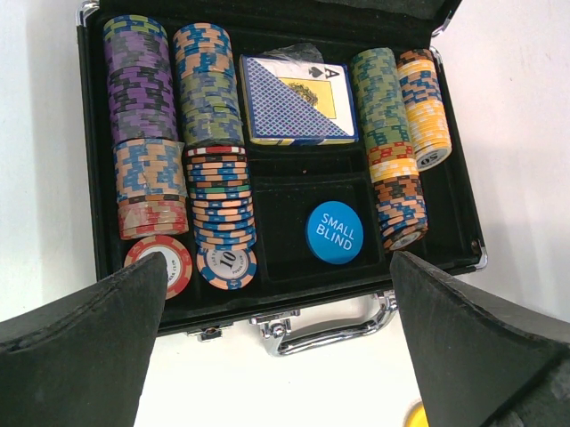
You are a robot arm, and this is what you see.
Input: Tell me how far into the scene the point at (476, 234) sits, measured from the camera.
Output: 32.7 centimeters or so.
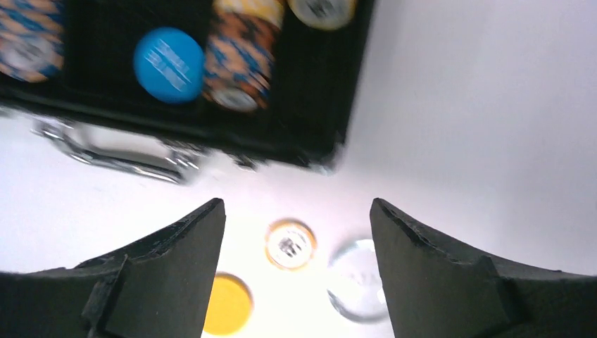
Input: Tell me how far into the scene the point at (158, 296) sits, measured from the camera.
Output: 7.8 centimeters or so.
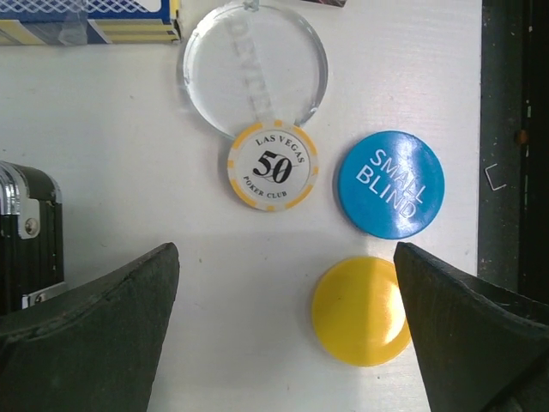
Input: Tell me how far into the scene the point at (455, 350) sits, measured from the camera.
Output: 9.4 centimeters or so.
